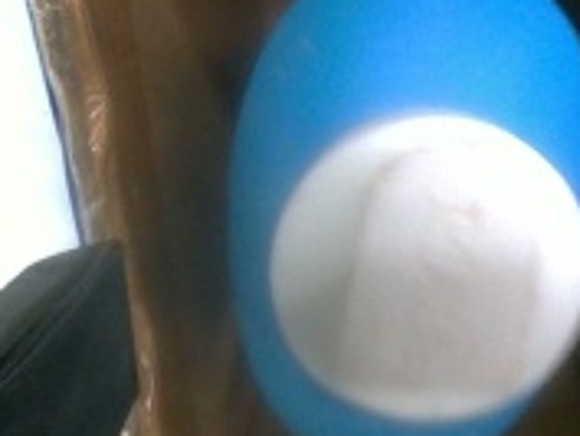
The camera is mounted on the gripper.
Question: From the camera's viewpoint, is the surface at x=224, y=99 closer in than the surface at x=63, y=136? Return a boolean.
Answer: false

Question: How far does the surface at x=502, y=319 lie from the point of view of this shot in centimeters? Just the number.
Answer: 9.9

Question: Depth to the surface at x=11, y=381, please. (Unit: centimeters) Just the number.
Answer: 6.9

Question: Judging by depth only, is the surface at x=14, y=145 nearer to the viewer than the surface at x=516, y=208? Return a boolean.
Answer: false

Question: What's the depth to the surface at x=198, y=355 in centimeters? Just the number.
Answer: 13.7

Question: Quick check: how far is the surface at x=198, y=355 from the surface at x=63, y=136 in centimeters? Just the number.
Answer: 5.5

Question: Tell me how far it is between the surface at x=11, y=381 and the surface at x=502, y=319. (Unit: centimeters) Just the number.
Answer: 6.4

